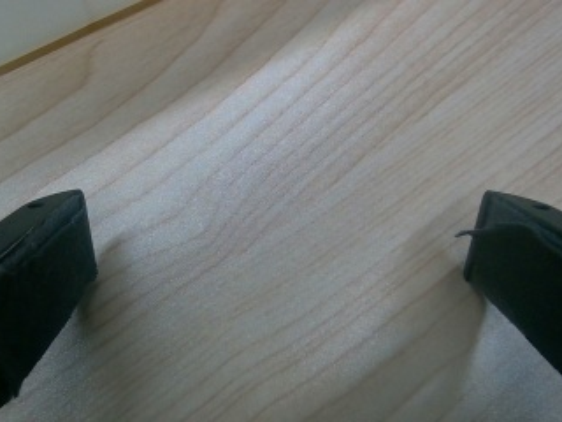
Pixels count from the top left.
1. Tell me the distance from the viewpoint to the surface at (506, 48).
5 inches
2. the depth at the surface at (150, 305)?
4 inches
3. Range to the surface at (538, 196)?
4 inches
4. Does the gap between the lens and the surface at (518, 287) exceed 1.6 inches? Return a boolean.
True
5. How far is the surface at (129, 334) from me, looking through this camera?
3 inches
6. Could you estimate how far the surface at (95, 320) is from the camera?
3 inches
